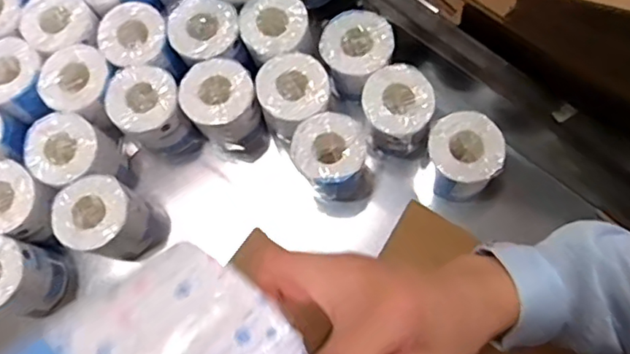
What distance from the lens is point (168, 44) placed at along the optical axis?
0.800m

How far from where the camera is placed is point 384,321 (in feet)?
0.798

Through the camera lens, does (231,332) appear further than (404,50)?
No

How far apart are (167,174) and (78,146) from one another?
0.458 feet

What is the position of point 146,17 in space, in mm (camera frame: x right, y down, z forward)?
(-228, -218, 801)

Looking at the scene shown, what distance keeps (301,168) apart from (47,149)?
33.2 centimetres

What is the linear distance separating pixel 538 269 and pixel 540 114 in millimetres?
426

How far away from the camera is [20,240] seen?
76.3 cm

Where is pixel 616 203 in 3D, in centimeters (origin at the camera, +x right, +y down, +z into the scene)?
(39.9, 3.5, 73.0)

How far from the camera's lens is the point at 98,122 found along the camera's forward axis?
803mm

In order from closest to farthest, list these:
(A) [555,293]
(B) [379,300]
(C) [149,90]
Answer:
1. (B) [379,300]
2. (A) [555,293]
3. (C) [149,90]

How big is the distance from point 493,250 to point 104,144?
2.091 feet

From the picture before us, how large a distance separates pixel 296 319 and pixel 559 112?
538mm

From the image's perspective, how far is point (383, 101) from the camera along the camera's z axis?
29.23 inches

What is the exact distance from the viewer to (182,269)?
231 millimetres

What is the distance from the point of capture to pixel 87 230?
73.2 cm

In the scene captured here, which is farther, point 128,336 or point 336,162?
point 336,162

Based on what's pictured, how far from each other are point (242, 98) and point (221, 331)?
0.577 metres

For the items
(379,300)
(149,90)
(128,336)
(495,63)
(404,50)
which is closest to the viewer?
(128,336)

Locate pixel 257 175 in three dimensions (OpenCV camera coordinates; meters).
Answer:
(-0.088, -0.002, 0.898)

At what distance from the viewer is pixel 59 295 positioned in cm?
81.8

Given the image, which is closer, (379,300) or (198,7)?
(379,300)

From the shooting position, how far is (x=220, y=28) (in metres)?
0.792
